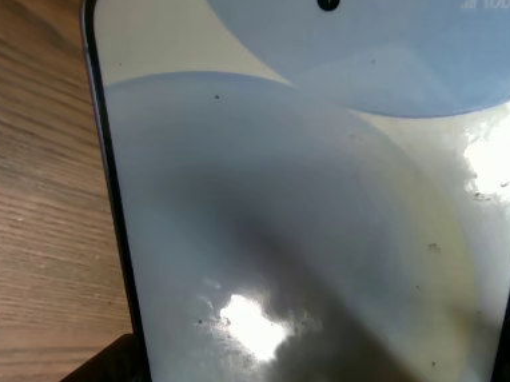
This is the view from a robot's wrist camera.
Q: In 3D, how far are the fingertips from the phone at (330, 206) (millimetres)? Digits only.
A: 39
